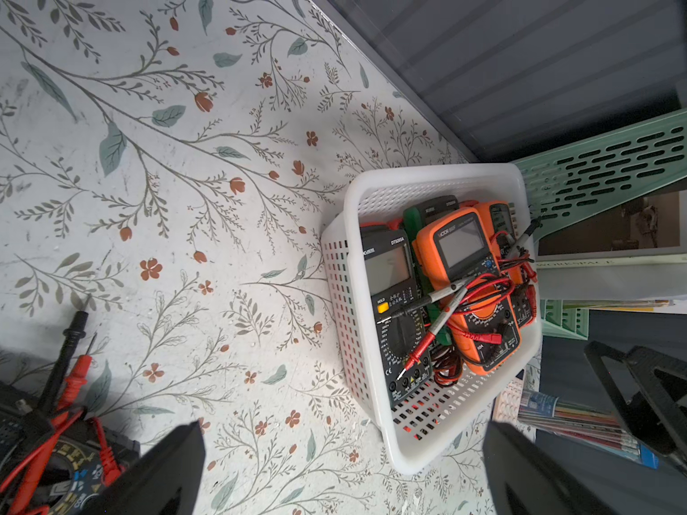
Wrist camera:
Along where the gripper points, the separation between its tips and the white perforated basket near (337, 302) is 0.217 m.
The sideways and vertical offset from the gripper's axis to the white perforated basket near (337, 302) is 0.002 m left and 0.092 m down.
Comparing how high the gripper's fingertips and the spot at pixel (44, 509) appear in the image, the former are higher.
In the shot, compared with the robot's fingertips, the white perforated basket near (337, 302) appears higher.
